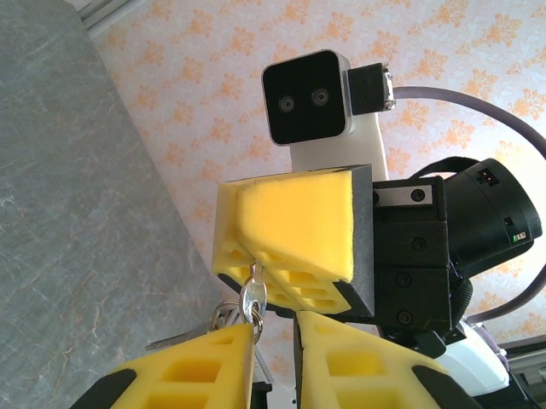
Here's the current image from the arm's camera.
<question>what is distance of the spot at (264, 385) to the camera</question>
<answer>469 millimetres</answer>
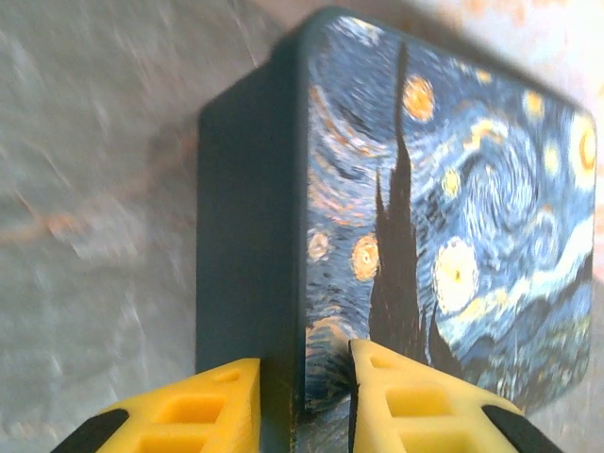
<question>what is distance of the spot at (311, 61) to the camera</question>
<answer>76 millimetres</answer>
